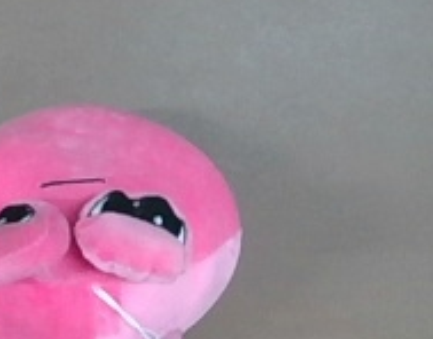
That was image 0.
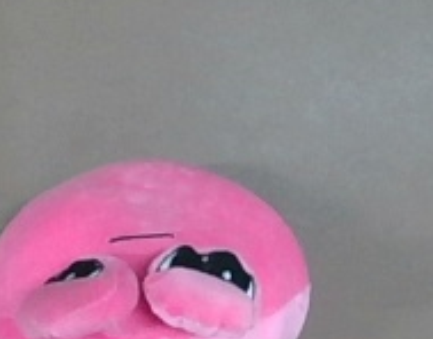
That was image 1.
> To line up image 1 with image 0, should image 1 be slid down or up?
Up
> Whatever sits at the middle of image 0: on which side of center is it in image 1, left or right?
Right
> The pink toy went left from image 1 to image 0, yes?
Yes
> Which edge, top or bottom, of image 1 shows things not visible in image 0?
Top
